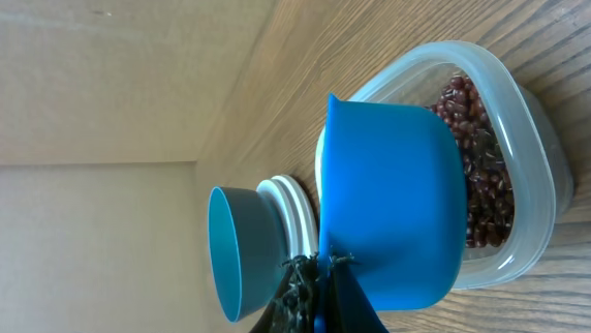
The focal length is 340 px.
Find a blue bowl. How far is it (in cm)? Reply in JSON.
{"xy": [246, 232], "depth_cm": 36.6}
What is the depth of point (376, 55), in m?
0.31
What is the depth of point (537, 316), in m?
0.19
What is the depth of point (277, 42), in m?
0.50
